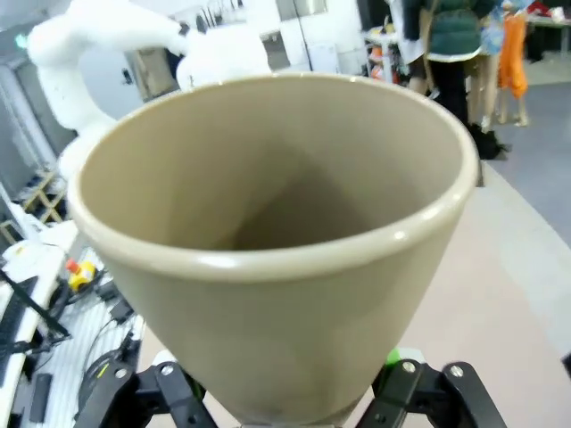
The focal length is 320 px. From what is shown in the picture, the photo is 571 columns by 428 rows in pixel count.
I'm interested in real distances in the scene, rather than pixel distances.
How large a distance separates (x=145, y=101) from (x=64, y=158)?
3.147 m

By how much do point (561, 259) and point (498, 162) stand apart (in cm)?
88.7

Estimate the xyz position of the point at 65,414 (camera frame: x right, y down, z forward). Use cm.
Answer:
(-53.4, 45.3, 53.5)

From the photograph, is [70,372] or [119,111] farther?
[119,111]

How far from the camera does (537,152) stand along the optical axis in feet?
5.981

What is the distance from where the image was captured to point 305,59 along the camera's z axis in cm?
355.1

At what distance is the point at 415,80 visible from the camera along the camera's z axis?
198.9cm

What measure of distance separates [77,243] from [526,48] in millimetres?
5114

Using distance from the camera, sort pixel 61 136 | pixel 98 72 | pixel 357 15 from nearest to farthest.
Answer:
pixel 98 72, pixel 357 15, pixel 61 136

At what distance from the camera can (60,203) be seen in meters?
2.853

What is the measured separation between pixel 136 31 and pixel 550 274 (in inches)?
70.94

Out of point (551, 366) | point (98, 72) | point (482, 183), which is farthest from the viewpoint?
point (98, 72)

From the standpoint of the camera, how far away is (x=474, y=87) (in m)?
1.770

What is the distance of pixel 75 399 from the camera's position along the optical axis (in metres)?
0.566

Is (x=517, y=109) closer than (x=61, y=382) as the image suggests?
No

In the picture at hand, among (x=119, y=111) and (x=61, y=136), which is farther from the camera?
(x=61, y=136)

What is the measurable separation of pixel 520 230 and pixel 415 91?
1199 mm

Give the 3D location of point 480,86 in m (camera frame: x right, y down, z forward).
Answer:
(1.248, -0.898, 1.728)

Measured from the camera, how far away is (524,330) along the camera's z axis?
334 millimetres

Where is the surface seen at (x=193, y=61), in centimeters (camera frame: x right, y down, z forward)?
(-17.7, -29.7, 52.1)

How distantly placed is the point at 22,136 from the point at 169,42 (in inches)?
124.91

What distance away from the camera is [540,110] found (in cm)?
223.7

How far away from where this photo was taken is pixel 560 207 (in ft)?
4.686
